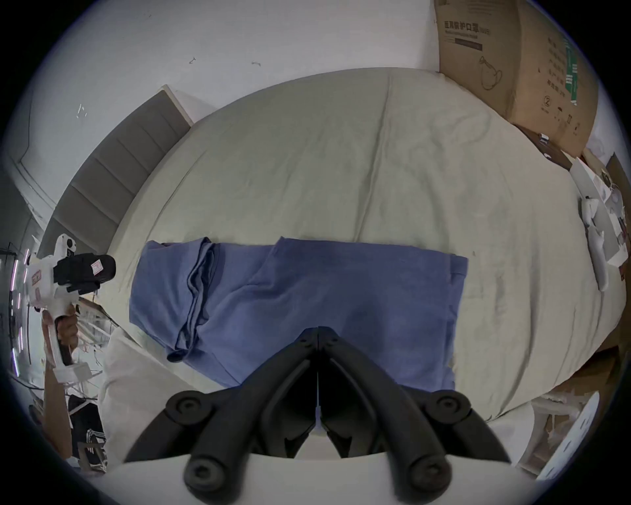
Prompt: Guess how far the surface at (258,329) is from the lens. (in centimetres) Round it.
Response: It's roughly 15 cm from the lens.

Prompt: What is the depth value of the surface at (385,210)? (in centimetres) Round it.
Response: Its depth is about 20 cm.

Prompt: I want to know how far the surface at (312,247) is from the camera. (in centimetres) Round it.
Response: Estimated at 18 cm.

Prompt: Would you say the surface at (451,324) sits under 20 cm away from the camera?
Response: yes

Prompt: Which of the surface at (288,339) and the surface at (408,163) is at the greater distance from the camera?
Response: The more distant is the surface at (408,163).

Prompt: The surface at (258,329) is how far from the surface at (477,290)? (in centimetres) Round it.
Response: Straight line: 21 cm.

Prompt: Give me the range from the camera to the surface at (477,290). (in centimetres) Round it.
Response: The surface at (477,290) sits about 14 cm away.

